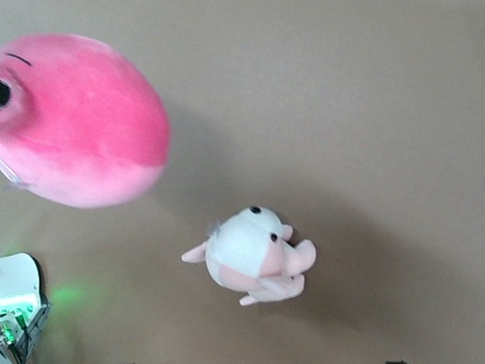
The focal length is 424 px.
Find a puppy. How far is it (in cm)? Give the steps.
Position in the image: (252, 255)
Edges: (230, 289), (281, 222)
Span in the image = √((281 − 230)² + (289 − 222)²) = 84 px
Actual span ≈ 10.9 cm
Distance from the camera = focal length × actual span / span in the image = 424 × 10.9 / 84 = 55.0 cm
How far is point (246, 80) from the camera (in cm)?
72.7
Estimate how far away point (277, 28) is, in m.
0.70
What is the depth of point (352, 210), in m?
0.62
